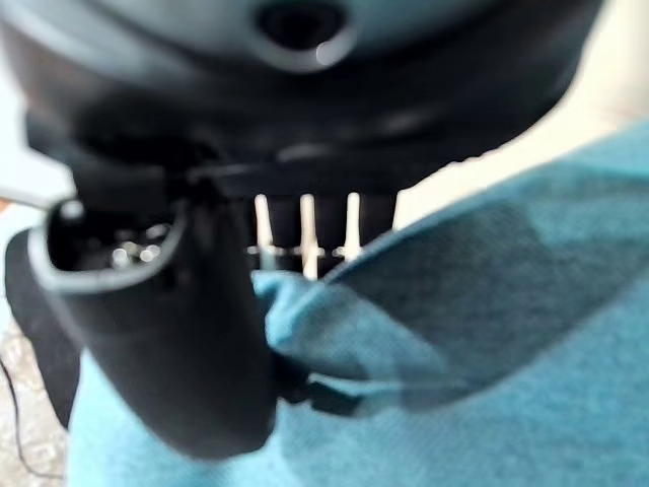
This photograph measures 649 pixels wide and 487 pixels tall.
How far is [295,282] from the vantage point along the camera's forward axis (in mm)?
117

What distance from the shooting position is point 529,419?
0.324 feet

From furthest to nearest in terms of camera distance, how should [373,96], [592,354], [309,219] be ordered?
[309,219]
[592,354]
[373,96]

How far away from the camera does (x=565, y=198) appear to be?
102 mm

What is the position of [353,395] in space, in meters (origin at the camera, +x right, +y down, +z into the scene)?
(0.011, 0.050, 0.108)

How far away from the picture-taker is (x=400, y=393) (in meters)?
0.107

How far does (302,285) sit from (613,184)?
111mm

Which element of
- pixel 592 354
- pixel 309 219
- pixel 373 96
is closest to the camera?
pixel 373 96

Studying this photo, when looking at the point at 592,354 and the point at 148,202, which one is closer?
the point at 148,202

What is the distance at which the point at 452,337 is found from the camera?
10.3 cm

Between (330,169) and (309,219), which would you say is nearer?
(330,169)

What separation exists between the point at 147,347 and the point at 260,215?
3.23 inches

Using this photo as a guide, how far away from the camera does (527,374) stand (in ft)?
0.327

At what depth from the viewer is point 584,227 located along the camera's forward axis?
100 millimetres

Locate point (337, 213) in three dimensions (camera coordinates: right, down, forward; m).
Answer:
(0.006, -0.016, 0.126)

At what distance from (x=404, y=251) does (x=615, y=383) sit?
0.075m

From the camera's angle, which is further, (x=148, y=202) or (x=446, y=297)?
(x=446, y=297)

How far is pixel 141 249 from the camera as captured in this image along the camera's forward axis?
0.207ft

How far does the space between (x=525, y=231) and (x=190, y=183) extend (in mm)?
103

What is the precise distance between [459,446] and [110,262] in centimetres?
11.7

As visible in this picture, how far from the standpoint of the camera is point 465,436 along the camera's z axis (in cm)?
10.3

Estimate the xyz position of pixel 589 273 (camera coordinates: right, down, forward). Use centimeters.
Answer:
(8.7, 0.7, 9.9)

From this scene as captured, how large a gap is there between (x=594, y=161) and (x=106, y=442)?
222 millimetres
